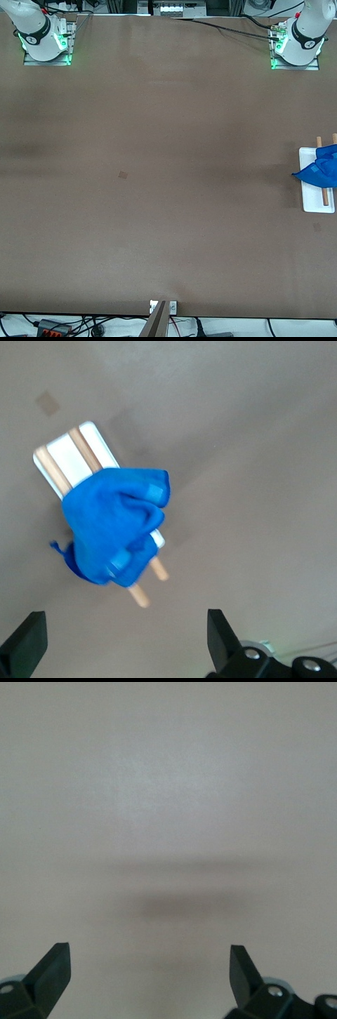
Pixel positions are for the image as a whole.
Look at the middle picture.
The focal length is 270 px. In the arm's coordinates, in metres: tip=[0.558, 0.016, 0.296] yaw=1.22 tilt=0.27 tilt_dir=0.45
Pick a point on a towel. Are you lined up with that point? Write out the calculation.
Towel: at (114, 527)
Where the gripper would land: (109, 534)
Gap right in the picture ≈ 0.006 m
Gap up in the picture ≈ 0.007 m
Picture right, in the arm's axes = (cos(yaw), sin(yaw)) = (cos(1.22), sin(1.22)) = (0.344, 0.939)
Picture up, in the arm's axes = (-sin(yaw), cos(yaw)) = (-0.939, 0.344)
Move = gap right × picture right + gap up × picture up = 0.006 × (0.344, 0.939) + 0.007 × (-0.939, 0.344) = (-0.005, 0.008) m
New position = tip + move = (0.558, 0.016) + (-0.005, 0.008) = (0.553, 0.024) m
Distance to move = √((-0.005)² + 0.008²) = 0.009 m
Lined up (within 0.02 m)? 0.009 < 0.02, so yes
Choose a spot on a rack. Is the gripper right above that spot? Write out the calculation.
Rack: at (67, 453)
Where the gripper would land: (109, 534)
Gap right in the picture ≈ -0.049 m
Gap up in the picture ≈ 0.080 m
Picture right, in the arm's axes = (cos(yaw), sin(yaw)) = (cos(1.22), sin(1.22)) = (0.344, 0.939)
Picture up, in the arm's axes = (-sin(yaw), cos(yaw)) = (-0.939, 0.344)
Move = gap right × picture right + gap up × picture up = -0.049 × (0.344, 0.939) + 0.080 × (-0.939, 0.344) = (-0.092, -0.018) m
New position = tip + move = (0.558, 0.016) + (-0.092, -0.018) = (0.466, -0.002) m
Distance to move = √((-0.092)² + (-0.018)²) = 0.094 m
Lined up (within 0.02 m)? 0.094 ≥ 0.02, so no
